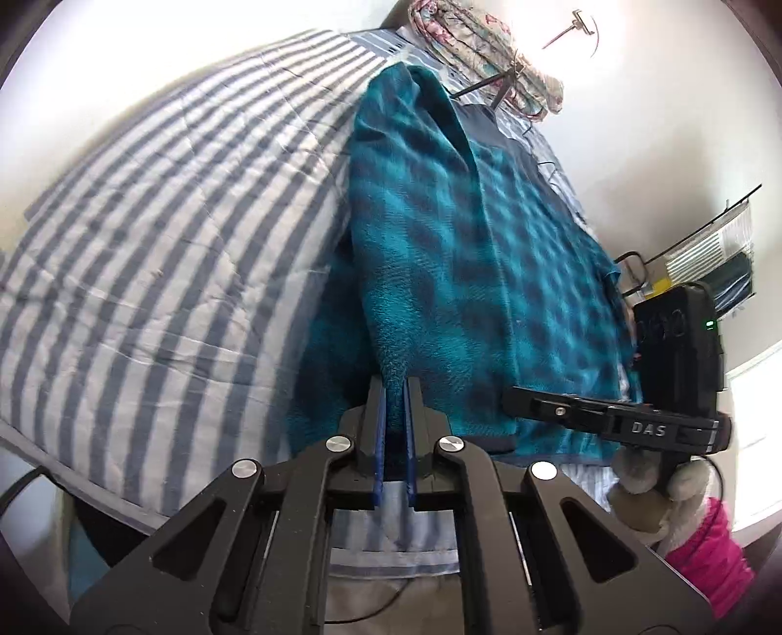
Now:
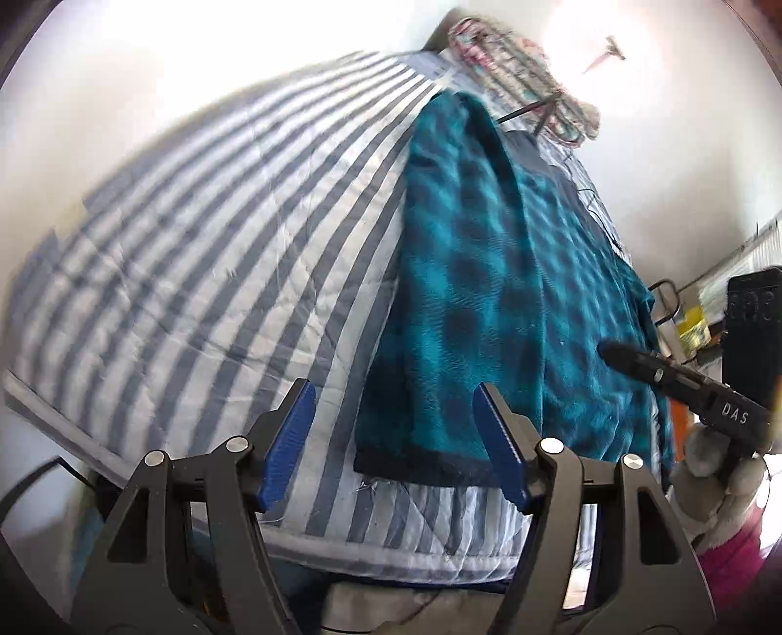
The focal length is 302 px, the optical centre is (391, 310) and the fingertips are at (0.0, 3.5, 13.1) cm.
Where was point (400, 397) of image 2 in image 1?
[333, 390]
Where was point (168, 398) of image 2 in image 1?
[105, 408]
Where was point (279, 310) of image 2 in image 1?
[204, 308]
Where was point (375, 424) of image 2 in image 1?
[308, 421]
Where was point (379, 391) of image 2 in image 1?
[310, 387]
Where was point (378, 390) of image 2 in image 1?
[308, 385]
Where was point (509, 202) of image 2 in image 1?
[462, 175]
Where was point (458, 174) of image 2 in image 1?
[407, 146]
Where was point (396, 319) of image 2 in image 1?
[329, 307]
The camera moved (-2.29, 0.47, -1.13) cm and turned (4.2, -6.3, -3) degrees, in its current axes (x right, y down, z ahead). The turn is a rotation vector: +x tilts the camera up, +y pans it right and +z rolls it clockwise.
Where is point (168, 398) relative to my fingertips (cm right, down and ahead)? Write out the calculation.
In image 1: (105, 408)
Lens distortion: too large to triangulate
Depth by eye ≈ 11.3 cm
Right of the camera ≈ -10.9 cm
Down from the camera ≈ 4.3 cm
Offset = (right, down, depth) − fingertips = (-10.9, 4.3, 11.3) − (0.0, 3.5, 13.1) = (-10.9, 0.8, -1.8) cm
Would the fingertips close on that exact spot? no
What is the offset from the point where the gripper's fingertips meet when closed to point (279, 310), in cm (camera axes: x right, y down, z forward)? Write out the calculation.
In image 1: (204, 308)
Lens distortion: too large to triangulate
Depth by eye ≈ 16.3 cm
Right of the camera ≈ -6.3 cm
Down from the camera ≈ 0.0 cm
Offset = (right, down, depth) − fingertips = (-6.3, 0.0, 16.3) − (0.0, 3.5, 13.1) = (-6.3, -3.5, 3.2) cm
Would the fingertips close on that exact spot? no
